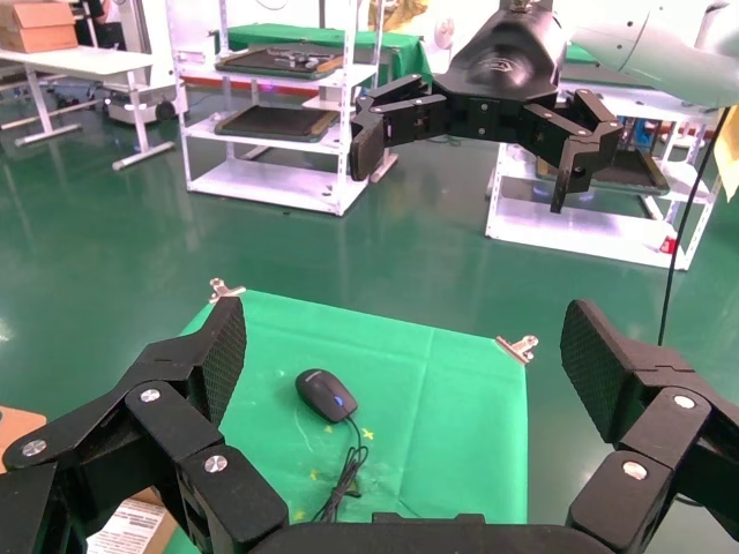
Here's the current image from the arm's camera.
**Question:** Please identify which of point (477, 416) and point (99, 428) is nearest the camera.
**Answer:** Point (99, 428).

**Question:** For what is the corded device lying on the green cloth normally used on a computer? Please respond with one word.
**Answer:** Pointing

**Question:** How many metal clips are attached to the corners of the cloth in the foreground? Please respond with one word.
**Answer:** Two

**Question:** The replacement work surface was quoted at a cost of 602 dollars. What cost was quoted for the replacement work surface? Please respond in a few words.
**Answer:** 602 dollars

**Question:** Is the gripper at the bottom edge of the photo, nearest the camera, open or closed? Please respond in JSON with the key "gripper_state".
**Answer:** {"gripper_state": "open"}

**Question:** distance camera the mouse at (327, 394)
Give it in centimetres.
**Answer:** 68.8 centimetres.

